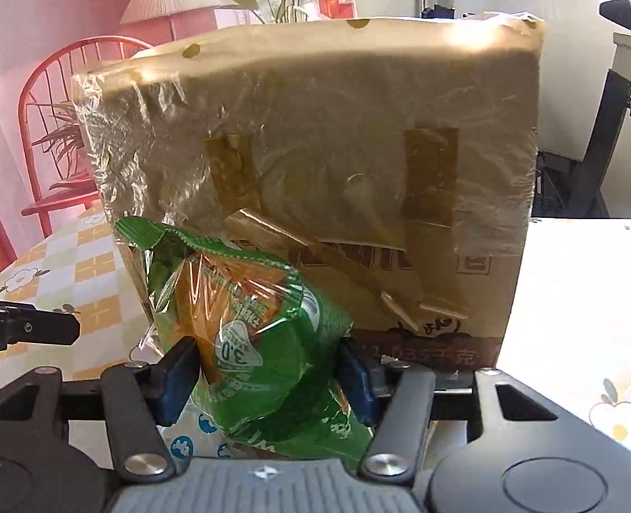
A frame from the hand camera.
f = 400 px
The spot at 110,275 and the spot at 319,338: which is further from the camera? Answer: The spot at 110,275.
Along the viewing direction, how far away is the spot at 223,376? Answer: 4.6 inches.
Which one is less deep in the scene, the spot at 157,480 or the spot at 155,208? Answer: The spot at 157,480.
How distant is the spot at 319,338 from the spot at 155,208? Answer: 7.3 inches.
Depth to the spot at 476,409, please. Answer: 3.0 inches.
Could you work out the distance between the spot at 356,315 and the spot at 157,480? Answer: 8.6 inches.
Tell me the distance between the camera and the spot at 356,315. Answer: 10.4 inches.
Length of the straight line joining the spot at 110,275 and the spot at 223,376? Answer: 15.2 inches.
